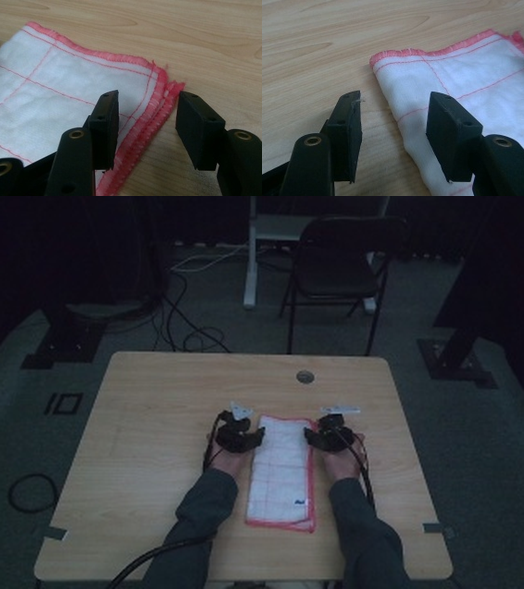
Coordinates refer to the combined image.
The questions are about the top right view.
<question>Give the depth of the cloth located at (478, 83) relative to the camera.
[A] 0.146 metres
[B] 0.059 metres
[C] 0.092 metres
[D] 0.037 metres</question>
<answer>A</answer>
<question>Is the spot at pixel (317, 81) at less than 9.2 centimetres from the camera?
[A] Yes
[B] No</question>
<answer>B</answer>
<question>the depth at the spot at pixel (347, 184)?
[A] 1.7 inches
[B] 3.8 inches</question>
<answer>B</answer>
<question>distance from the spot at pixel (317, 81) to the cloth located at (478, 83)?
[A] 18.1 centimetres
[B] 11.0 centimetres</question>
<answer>B</answer>
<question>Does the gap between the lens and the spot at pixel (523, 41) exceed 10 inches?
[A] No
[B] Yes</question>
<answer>A</answer>
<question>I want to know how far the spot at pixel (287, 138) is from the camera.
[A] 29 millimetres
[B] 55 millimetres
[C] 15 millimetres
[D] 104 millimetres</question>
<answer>D</answer>
